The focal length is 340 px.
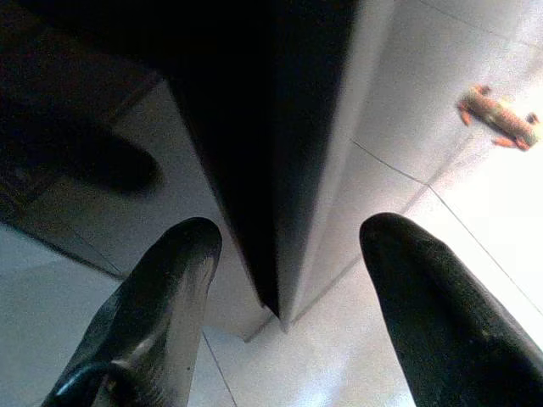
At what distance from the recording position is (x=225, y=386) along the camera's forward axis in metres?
0.620

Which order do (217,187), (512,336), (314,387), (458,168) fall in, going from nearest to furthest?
(512,336), (217,187), (314,387), (458,168)

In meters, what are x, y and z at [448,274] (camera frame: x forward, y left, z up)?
(0.066, -0.034, -0.014)

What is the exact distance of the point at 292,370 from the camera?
622 millimetres

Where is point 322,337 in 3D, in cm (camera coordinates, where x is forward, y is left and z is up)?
(64.2, -9.7, -25.6)

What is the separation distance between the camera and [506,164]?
0.823 m

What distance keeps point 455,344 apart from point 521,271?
2.612 ft

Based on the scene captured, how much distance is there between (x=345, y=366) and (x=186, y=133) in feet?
2.062

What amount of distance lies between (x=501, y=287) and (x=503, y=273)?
0.098ft

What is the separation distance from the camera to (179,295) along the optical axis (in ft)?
0.222

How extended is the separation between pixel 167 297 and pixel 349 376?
634mm

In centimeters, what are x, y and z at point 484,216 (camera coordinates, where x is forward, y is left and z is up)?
(76.0, -47.5, -3.6)

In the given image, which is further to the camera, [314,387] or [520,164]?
[520,164]

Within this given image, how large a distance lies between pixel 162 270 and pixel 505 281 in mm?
792

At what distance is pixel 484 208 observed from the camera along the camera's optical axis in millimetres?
769

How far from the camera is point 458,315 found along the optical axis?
0.060 meters

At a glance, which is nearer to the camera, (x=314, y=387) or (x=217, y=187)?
(x=217, y=187)

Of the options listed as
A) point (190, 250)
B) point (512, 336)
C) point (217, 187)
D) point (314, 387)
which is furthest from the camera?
point (314, 387)

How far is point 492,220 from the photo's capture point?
75.5 centimetres

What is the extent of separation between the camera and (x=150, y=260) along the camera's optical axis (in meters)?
0.069

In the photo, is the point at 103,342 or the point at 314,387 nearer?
the point at 103,342

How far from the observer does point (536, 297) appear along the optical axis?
66.1 centimetres
